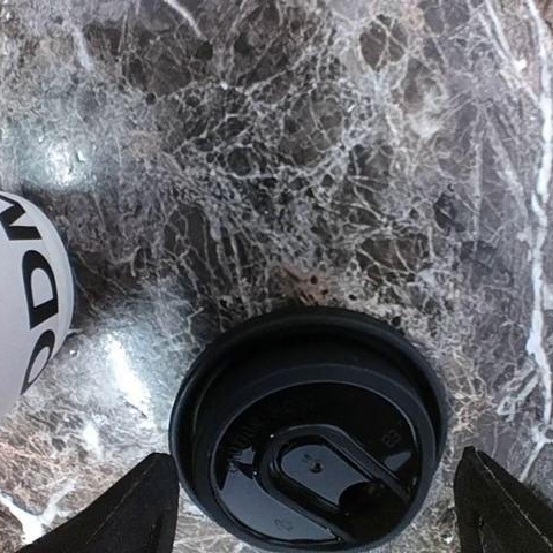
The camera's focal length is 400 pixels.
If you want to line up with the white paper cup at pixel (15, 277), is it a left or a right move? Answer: left
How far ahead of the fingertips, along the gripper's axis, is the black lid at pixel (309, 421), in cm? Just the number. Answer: 1.4
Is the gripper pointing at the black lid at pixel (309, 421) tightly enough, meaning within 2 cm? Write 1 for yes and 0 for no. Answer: 1
